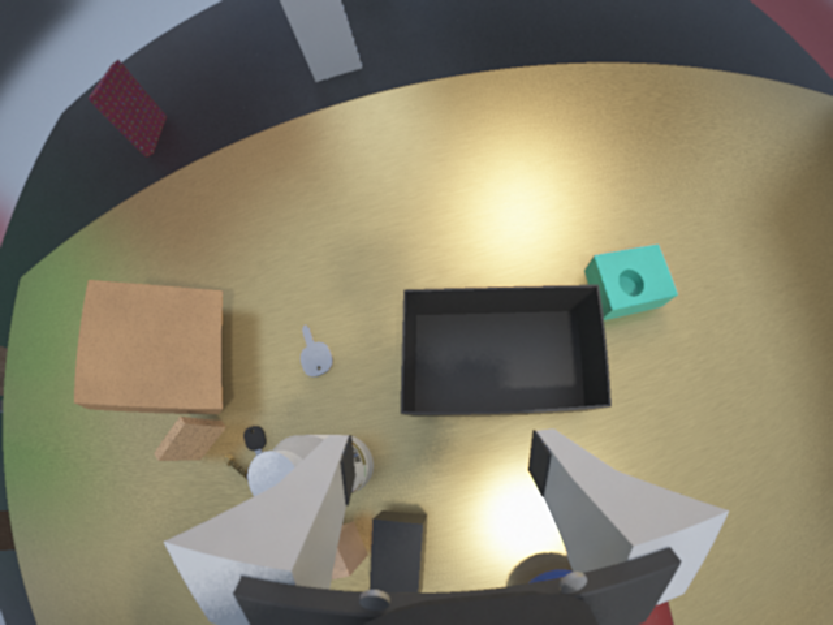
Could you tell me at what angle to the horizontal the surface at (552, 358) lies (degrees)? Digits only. 0
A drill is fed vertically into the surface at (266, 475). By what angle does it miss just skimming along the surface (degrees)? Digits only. 90
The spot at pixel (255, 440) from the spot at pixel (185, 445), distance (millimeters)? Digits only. 62
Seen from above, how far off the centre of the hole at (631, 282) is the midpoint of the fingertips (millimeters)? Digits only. 175
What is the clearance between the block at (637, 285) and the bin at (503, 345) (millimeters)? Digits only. 16
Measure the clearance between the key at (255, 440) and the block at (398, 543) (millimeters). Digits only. 101
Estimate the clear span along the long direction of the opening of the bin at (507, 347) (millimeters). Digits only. 128
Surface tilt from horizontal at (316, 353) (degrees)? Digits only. 0
